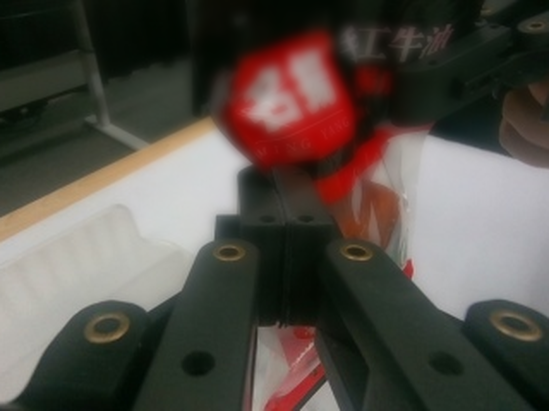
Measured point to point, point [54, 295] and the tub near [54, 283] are 1 cm apart.
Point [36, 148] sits 168 cm from the camera.
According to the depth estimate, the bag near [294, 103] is 10 cm from the camera.
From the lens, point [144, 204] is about 39 cm away.
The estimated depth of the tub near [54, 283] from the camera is 22 cm.
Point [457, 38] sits 13 cm from the camera.
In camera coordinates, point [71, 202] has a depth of 40 cm.
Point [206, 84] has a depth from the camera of 10 cm.
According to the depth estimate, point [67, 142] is 174 cm from the camera.
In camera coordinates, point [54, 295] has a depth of 23 cm.
